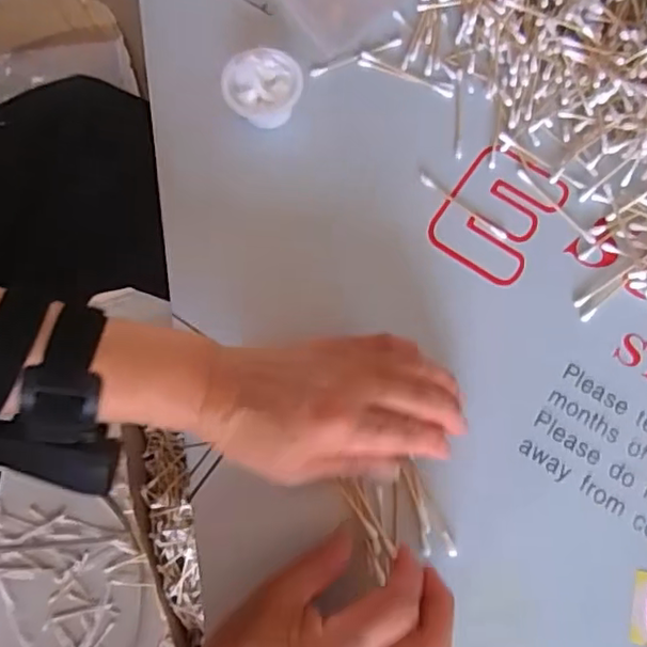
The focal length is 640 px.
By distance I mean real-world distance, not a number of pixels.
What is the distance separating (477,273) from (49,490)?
25.96 inches

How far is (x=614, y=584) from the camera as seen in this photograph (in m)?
0.36

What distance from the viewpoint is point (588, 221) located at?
42.3cm

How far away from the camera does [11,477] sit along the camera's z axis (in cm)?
84.1

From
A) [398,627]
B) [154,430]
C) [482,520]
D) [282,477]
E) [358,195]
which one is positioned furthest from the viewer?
[154,430]

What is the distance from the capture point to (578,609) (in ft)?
1.18

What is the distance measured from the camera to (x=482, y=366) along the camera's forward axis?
0.40 metres

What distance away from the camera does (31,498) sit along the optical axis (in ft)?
2.75

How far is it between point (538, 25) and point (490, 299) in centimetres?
20.2

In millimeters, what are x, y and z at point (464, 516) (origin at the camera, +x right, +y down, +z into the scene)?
(88, 118, 385)

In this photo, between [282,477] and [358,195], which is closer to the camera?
[282,477]

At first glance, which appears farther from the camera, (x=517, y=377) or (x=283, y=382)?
(x=517, y=377)

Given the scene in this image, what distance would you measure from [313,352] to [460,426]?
0.10 meters

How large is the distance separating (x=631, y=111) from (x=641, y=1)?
0.08 meters

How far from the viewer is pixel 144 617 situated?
0.79 meters

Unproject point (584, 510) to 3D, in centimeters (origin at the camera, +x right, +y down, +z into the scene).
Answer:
(15.8, 11.3, 37.3)

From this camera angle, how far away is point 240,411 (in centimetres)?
33.2

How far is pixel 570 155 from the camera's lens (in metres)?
0.43

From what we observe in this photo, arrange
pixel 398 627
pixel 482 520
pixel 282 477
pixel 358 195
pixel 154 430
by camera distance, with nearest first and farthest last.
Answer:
pixel 398 627, pixel 282 477, pixel 482 520, pixel 358 195, pixel 154 430

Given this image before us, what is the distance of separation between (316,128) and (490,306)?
18.0 cm

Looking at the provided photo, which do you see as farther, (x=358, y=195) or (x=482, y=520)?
(x=358, y=195)

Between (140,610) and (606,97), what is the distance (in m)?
0.75

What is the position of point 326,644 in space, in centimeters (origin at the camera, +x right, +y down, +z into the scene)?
(0.2, 15.1, 30.2)
